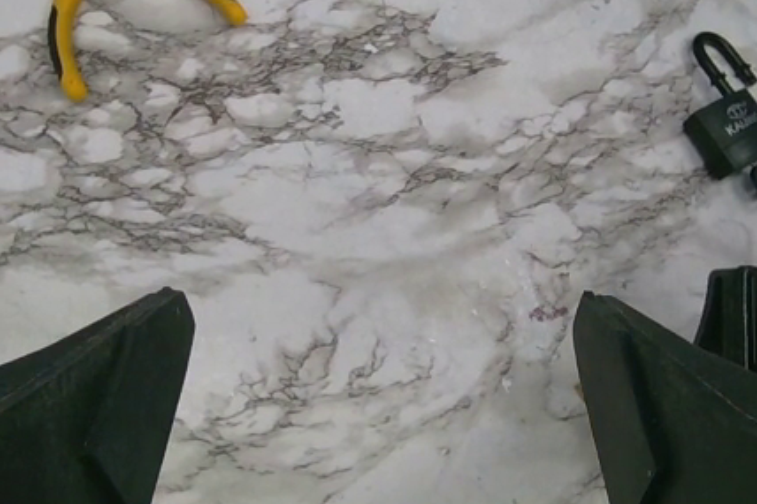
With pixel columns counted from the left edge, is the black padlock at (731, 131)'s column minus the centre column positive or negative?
positive
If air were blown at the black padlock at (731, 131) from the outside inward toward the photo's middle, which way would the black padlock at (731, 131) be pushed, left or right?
left
